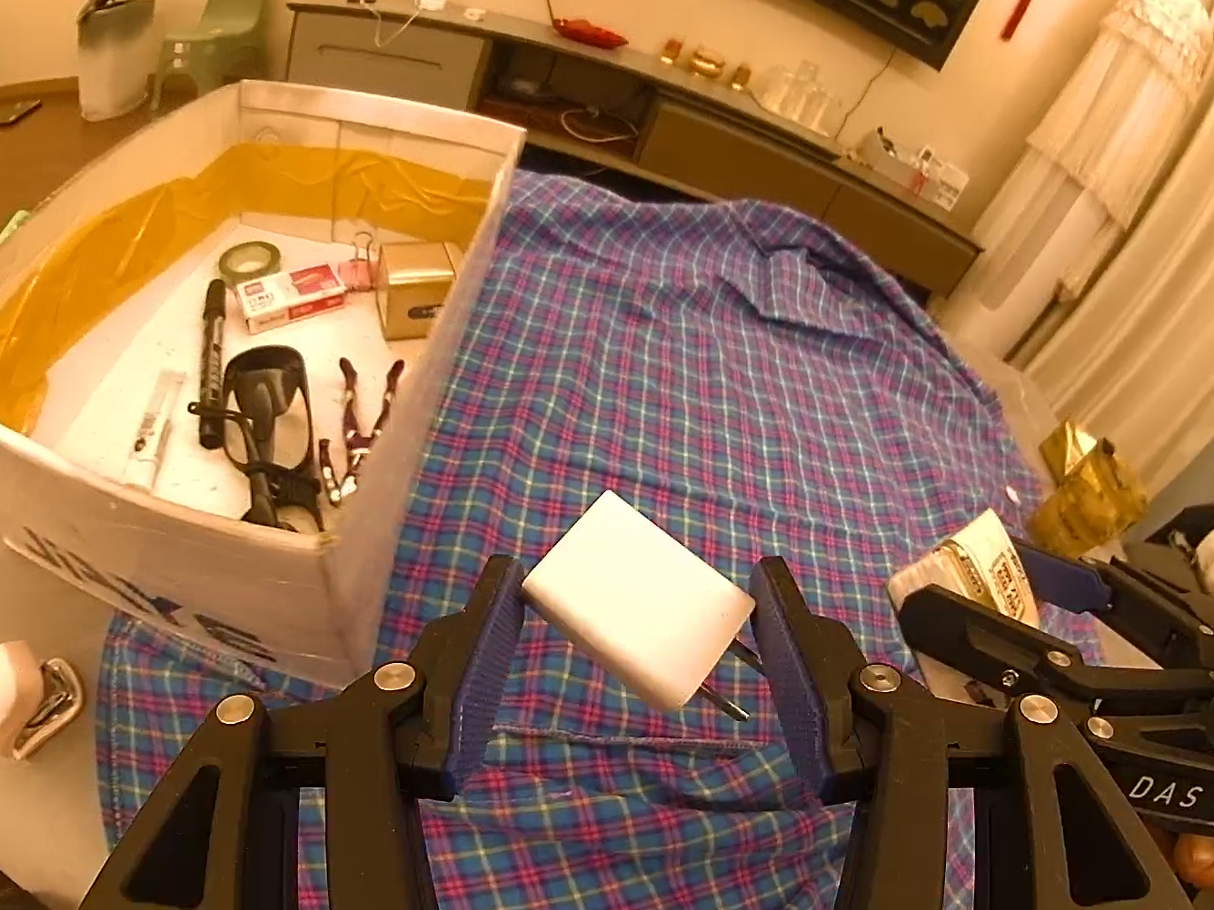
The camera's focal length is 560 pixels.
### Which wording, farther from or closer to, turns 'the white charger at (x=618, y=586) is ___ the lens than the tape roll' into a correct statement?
closer to

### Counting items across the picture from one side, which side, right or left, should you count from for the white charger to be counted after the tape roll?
left

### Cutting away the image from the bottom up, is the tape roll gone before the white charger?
no

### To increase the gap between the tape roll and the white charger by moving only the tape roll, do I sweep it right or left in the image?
left

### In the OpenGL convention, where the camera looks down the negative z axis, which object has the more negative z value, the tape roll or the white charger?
the tape roll

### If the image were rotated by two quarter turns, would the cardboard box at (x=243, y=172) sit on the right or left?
right

